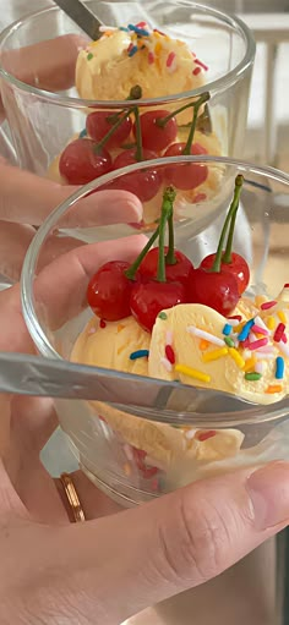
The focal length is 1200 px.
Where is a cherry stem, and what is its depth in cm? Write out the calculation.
Pixel: (227, 224)
Opposite edges: (213, 272), (240, 175)
Size in pixels = √((240 - 213)² + (272 - 175)²) = 101 px
Actual size ≈ 3.0 cm
Distance from the camera = focal length × actual size / size in pixels = 1200 × 3.0 / 101 = 35.6 cm
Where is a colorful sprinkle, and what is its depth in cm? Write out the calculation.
Pixel: (206, 335)
Opposite edges: (187, 327), (224, 344)
Size in pixels = √((224 - 187)² + (344 - 327)²) = 41 px
Actual size ≈ 1.1 cm
Distance from the camera = focal length × actual size / size in pixels = 1200 × 1.1 / 41 = 32.2 cm
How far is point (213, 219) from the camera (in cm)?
41.5
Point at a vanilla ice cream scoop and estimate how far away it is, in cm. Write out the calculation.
Pixel: (136, 65)
Opposite edges: (76, 67), (203, 64)
Size in pixels = √((203 - 76)² + (67 - 64)²) = 127 px
Actual size ≈ 4.7 cm
Distance from the camera = focal length × actual size / size in pixels = 1200 × 4.7 / 127 = 44.4 cm
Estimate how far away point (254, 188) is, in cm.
38.1
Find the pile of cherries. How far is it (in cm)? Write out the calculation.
Pixel: (170, 274)
Opposite edges: (88, 303), (236, 253)
Size in pixels = √((236 - 88)² + (303 - 253)²) = 156 px
Actual size ≈ 4.6 cm
Distance from the camera = focal length × actual size / size in pixels = 1200 × 4.6 / 156 = 35.4 cm
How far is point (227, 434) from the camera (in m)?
0.31
